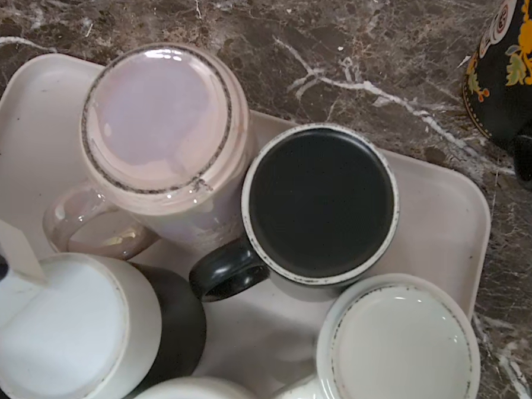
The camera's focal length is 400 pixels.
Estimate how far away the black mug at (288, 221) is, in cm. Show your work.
Real size ≈ 7.2 cm
Edges: (241, 195), (369, 267)
Apparent size = √((369 − 241)² + (267 − 195)²) = 147 px
Depth = focal length × real size / apparent size = 400 × 7.2 / 147 = 19.6 cm
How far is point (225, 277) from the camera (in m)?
0.211
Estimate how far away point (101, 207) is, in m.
0.203
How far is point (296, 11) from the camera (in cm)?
33.6
